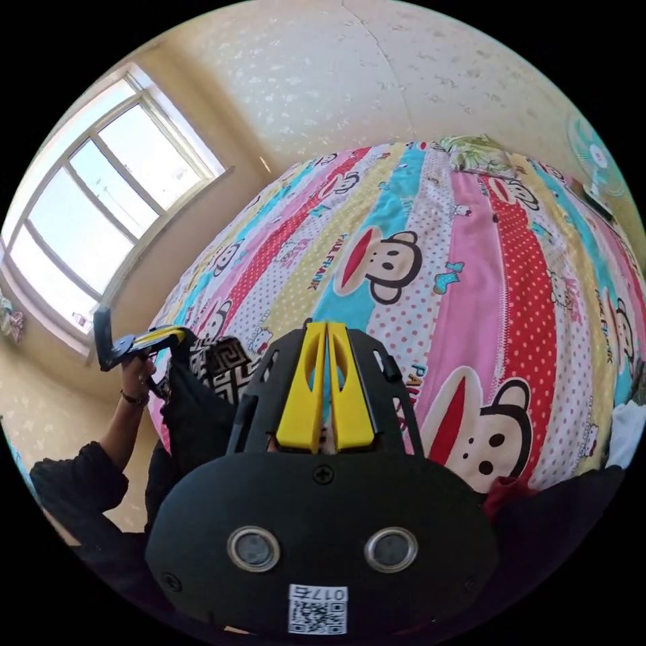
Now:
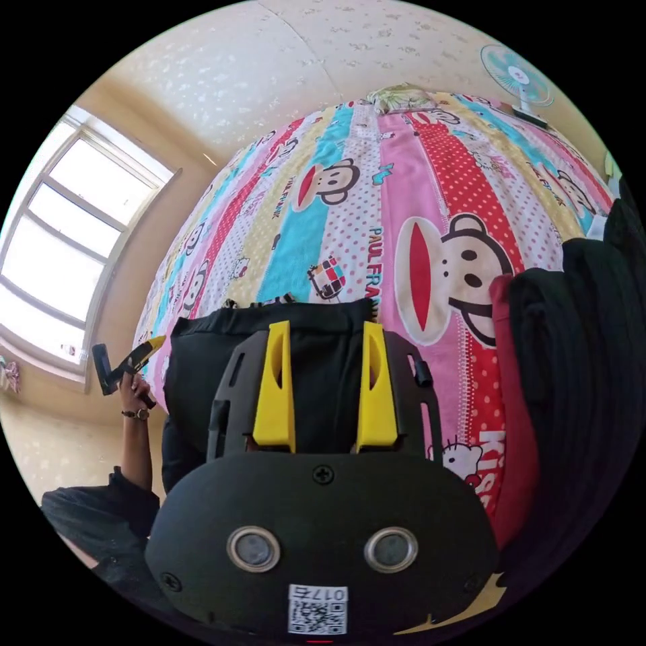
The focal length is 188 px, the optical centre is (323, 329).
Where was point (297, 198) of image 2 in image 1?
[343, 274]
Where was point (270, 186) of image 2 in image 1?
[317, 234]
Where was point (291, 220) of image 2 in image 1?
[328, 303]
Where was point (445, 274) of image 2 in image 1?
[466, 455]
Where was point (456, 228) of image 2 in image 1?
[501, 400]
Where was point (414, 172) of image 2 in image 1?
[484, 289]
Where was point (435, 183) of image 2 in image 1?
[503, 319]
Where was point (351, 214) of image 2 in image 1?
[398, 329]
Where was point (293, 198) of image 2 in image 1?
[338, 269]
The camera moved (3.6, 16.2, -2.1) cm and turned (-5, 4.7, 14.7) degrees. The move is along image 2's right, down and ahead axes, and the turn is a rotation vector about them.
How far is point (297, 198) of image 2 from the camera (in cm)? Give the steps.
In image 1: (343, 274)
Lens distortion: too large to triangulate
Depth by eye ~ 38.0 cm
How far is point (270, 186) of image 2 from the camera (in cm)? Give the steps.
In image 1: (317, 234)
Lens distortion: too large to triangulate
Depth by eye ~ 46.7 cm
